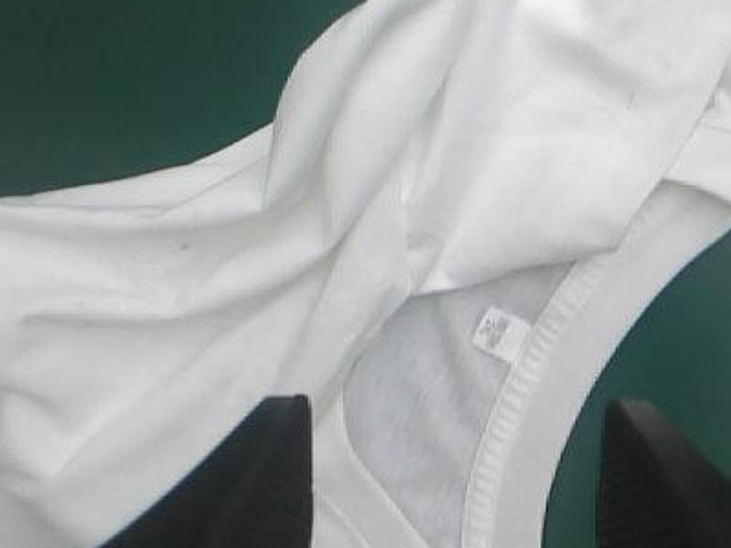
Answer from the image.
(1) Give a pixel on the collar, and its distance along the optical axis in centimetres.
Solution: (539,378), 29 cm
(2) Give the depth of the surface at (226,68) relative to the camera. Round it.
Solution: 32 cm
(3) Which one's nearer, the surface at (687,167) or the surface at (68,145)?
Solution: the surface at (687,167)
